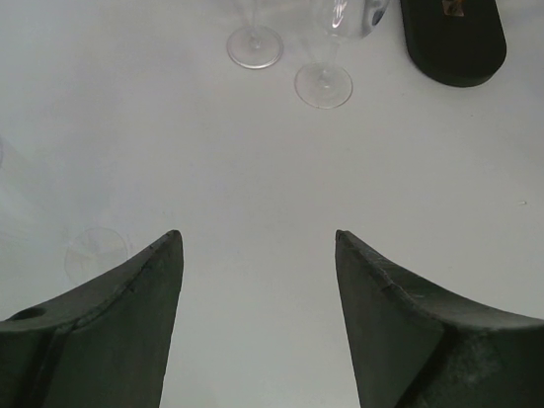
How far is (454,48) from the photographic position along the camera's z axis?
46.3cm

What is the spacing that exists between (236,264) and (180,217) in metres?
0.075

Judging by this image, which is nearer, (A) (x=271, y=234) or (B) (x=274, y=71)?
(A) (x=271, y=234)

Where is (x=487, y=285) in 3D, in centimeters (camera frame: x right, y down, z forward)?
(21.1, 8.0, 38.1)

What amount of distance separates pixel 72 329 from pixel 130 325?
0.093 ft

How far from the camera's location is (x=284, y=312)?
1.193ft

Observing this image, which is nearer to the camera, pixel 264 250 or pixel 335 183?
pixel 264 250

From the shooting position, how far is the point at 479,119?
44.9cm

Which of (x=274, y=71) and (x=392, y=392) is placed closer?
(x=392, y=392)

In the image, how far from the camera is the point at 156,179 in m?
0.404

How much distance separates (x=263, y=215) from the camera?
0.395 meters

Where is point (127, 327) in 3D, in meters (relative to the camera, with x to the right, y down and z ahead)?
(-0.034, 0.029, 0.090)

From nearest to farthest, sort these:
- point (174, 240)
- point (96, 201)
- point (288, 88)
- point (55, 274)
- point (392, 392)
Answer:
point (392, 392), point (174, 240), point (55, 274), point (96, 201), point (288, 88)

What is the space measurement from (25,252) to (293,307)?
268mm

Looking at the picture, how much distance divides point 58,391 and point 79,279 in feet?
1.116

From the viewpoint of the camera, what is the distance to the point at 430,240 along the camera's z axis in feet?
1.294

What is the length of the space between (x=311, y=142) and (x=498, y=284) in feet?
0.773

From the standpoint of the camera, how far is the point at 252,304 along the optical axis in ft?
1.196

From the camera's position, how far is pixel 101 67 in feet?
1.477

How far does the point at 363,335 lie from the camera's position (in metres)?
0.111

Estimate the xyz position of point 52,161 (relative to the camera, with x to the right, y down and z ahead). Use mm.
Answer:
(-237, -46, 405)

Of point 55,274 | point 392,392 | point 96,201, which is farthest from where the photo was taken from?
point 96,201

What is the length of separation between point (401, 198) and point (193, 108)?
0.825 feet
